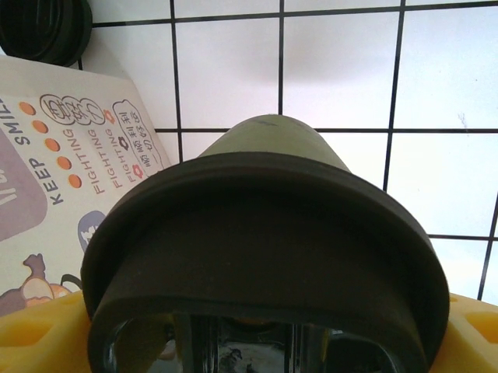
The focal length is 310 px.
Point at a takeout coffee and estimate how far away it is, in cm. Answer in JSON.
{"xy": [264, 233], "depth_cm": 5.4}
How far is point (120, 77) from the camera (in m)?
0.30
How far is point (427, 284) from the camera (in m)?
0.06
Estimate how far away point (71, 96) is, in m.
0.21
